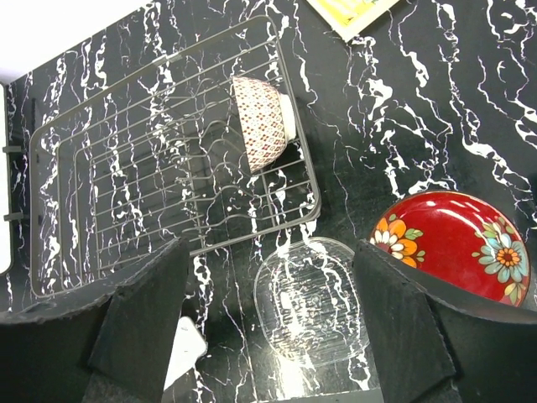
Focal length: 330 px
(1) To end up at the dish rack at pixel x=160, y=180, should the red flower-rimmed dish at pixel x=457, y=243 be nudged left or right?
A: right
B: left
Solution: B
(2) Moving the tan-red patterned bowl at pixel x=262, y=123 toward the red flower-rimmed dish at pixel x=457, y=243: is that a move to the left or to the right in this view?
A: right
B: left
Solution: A
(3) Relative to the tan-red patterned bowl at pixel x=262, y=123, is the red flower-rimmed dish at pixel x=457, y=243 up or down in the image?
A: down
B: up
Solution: A
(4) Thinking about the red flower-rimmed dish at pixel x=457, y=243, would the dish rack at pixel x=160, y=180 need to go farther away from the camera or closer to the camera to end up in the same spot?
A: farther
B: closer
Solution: B
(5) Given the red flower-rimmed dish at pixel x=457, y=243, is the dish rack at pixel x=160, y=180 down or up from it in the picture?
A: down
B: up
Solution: B
